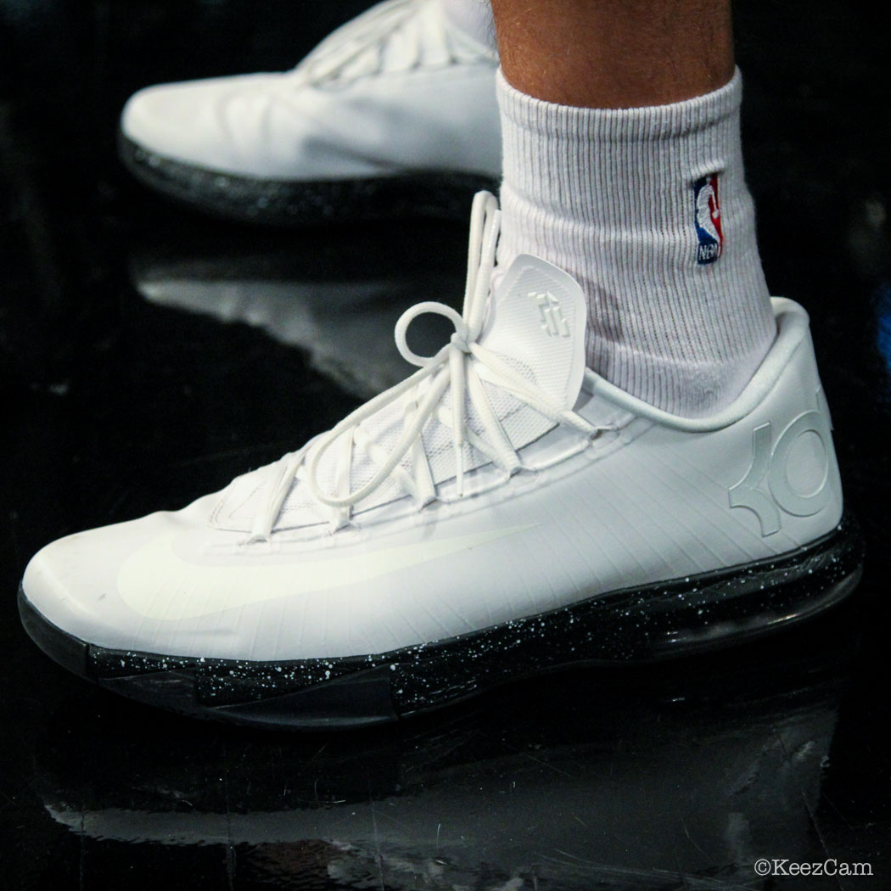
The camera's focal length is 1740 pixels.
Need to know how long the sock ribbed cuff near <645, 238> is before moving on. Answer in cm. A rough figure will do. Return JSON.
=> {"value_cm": 14}
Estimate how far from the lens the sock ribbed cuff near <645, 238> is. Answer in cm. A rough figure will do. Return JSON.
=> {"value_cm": 62}
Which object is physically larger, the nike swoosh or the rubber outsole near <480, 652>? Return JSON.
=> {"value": "rubber outsole"}
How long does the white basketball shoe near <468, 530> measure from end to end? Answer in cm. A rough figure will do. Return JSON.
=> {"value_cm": 31}
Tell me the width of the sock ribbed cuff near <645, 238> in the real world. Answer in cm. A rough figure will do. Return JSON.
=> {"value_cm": 9}
